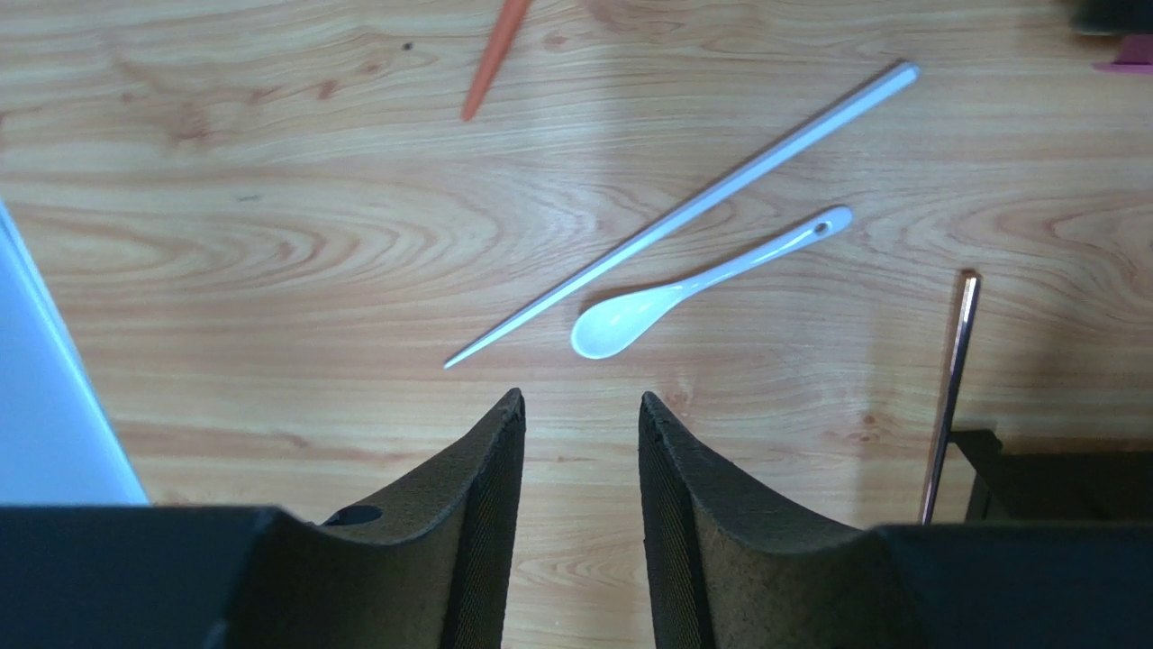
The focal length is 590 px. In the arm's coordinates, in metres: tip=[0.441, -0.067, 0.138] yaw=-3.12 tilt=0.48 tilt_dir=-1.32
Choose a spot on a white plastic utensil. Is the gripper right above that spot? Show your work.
White plastic utensil: at (610, 325)
Going straight down, the gripper lands at: (615, 268)
Offset right in the image ≈ -0.002 m
Offset up in the image ≈ -0.027 m
Image right, in the arm's axes = (cos(yaw), sin(yaw)) = (cos(-3.12), sin(-3.12)) = (-1.000, -0.022)
Image up, in the arm's axes = (-sin(yaw), cos(yaw)) = (0.022, -1.000)
Move = offset right × image right + offset up × image up = -0.002 × (-1.000, -0.022) + (-0.027) × (0.022, -1.000) = (0.001, 0.027) m
Target = tip + move = (0.441, -0.067) + (0.001, 0.027) = (0.442, -0.040) m
Length of the move = √(0.001² + 0.027²) = 0.027 m
Lined up (within 0.02 m)? 0.027 ≥ 0.02, so no
